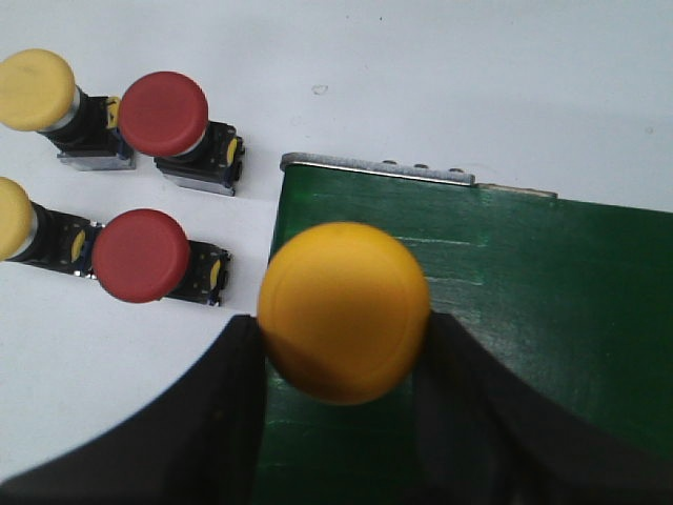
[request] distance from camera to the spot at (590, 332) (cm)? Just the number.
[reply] 19.3
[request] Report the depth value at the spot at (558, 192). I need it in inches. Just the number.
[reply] 10.9
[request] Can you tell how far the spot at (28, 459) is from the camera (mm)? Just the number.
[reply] 263
